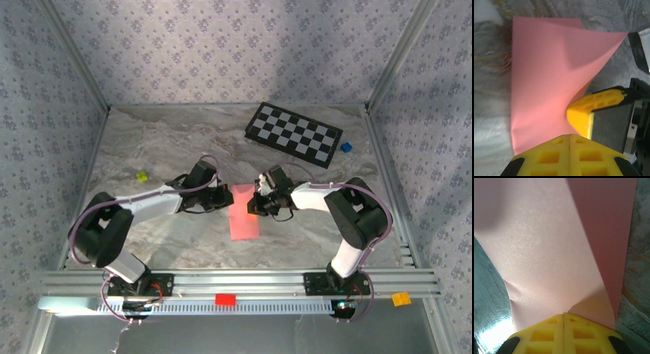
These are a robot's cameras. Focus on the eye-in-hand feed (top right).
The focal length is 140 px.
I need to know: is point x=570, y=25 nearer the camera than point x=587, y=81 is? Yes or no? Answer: Yes.
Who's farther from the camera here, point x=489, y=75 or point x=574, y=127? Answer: Point x=574, y=127.
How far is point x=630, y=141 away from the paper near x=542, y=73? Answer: ~4.3 inches.
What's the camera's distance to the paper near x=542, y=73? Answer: ~5.3 inches.
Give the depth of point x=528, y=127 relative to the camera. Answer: ~5.4 inches.
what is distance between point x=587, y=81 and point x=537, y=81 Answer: ~2.7 inches.
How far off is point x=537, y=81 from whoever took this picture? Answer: ~5.2 inches.
